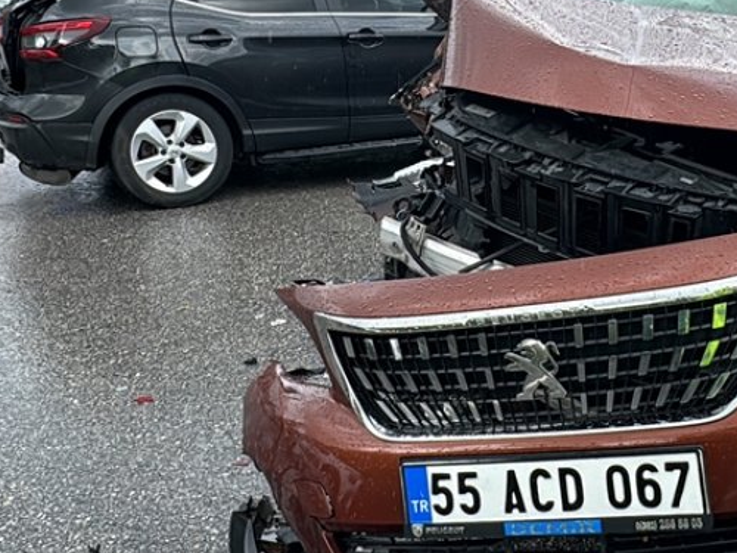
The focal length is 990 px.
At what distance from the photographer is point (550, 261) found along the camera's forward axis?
2.12m

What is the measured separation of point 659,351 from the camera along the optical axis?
63.8 inches

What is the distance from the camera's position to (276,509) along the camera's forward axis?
88.3 inches

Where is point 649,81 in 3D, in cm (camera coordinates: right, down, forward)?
(61, -42, 207)

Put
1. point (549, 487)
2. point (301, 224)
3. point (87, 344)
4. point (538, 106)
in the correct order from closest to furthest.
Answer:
point (549, 487) < point (538, 106) < point (87, 344) < point (301, 224)

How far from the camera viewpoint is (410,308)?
177 centimetres

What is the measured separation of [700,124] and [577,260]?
1.34 feet

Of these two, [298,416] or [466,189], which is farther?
[466,189]

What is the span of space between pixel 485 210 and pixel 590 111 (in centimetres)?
41

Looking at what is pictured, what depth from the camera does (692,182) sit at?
6.31 feet

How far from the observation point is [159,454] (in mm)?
3086

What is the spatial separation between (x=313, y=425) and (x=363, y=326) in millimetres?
212

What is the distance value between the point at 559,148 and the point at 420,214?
0.63 m

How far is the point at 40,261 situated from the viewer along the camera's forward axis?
5242 millimetres

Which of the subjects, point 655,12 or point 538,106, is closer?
point 538,106

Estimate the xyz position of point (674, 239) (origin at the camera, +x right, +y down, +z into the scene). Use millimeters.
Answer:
(607, -72, 1893)

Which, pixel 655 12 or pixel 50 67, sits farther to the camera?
pixel 50 67

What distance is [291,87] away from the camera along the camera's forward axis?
6.24 metres

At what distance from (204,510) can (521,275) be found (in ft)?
4.46

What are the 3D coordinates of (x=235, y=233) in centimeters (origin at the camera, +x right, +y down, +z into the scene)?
(-72, -24, 561)

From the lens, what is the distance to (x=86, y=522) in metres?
2.74

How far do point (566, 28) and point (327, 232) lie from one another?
3.17 metres

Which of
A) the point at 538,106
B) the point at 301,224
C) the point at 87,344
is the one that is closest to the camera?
the point at 538,106
